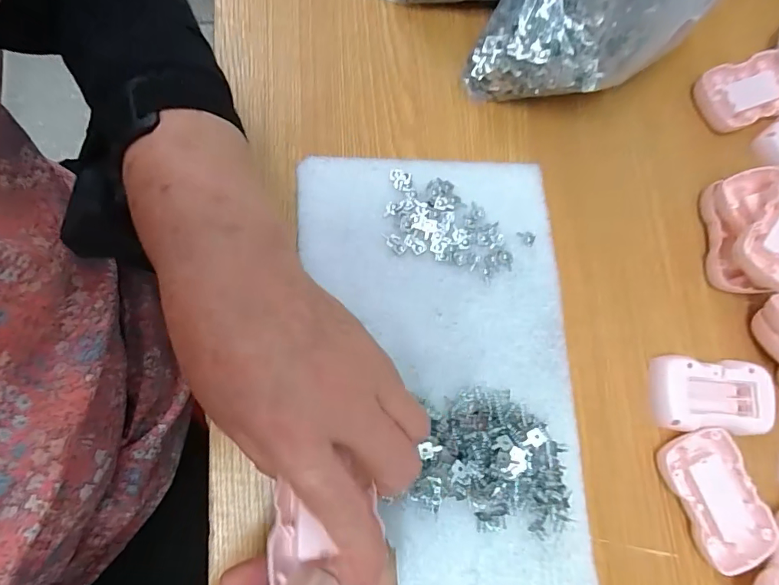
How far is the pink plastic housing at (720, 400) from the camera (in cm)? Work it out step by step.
Endpoints: (650, 392), (776, 399)
Physical span: about 9.0 cm
Span in the image = sqrt((776 - 650)^2 + (399 - 392)^2) = 126 px
Focal length: about 450 px
Distance = focal length * physical span / span in the image = 450 * 9.0 / 126 = 32.1 cm
